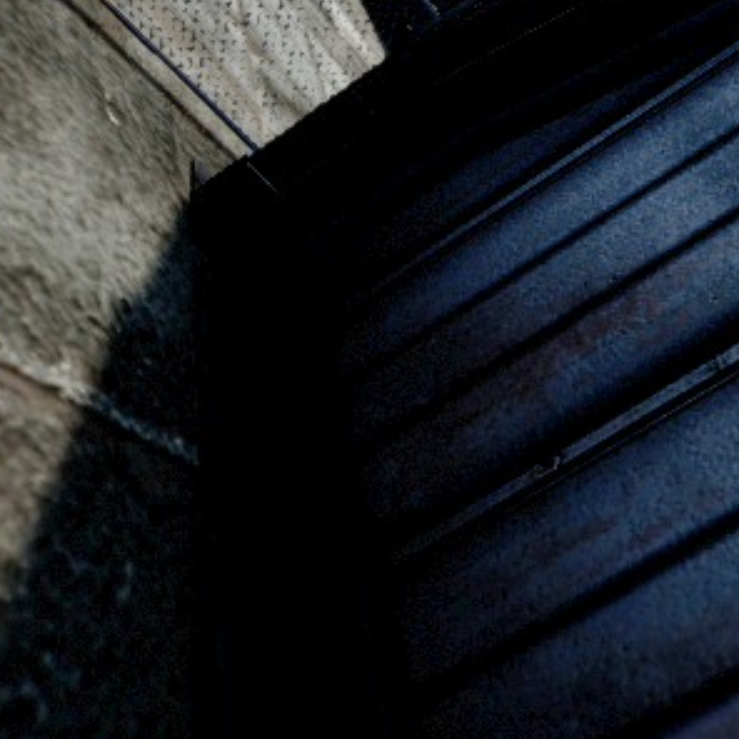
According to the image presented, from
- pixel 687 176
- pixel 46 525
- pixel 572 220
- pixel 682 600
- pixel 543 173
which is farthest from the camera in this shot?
pixel 543 173

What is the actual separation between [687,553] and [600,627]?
34cm

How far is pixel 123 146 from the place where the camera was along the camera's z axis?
4123 mm

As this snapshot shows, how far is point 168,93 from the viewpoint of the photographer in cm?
645

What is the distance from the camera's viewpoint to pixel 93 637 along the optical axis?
8.10 ft

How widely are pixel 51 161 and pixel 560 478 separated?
2490 mm

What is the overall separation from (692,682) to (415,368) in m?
1.57

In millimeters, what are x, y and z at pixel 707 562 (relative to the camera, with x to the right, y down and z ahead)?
(979, 535, 2341)

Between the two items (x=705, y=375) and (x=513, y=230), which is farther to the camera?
(x=513, y=230)

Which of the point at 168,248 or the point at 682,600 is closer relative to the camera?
the point at 682,600

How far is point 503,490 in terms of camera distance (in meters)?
2.86

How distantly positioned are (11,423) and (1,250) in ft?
2.31

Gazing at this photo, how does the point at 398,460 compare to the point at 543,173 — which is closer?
the point at 398,460

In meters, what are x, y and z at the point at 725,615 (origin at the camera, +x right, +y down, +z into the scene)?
(0.98, 0.65, 2.26)

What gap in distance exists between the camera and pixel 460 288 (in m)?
3.44

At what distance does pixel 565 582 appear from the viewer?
2.58m

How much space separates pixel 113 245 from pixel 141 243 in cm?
22

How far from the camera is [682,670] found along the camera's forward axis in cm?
227

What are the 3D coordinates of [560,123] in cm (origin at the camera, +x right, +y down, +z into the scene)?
(91, -117, 357)

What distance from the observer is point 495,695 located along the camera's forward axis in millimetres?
2565

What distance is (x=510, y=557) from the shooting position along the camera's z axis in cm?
273

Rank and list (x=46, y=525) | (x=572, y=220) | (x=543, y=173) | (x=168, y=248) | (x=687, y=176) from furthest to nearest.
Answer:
(x=168, y=248) > (x=543, y=173) > (x=572, y=220) > (x=687, y=176) > (x=46, y=525)

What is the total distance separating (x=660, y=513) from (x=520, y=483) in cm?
51
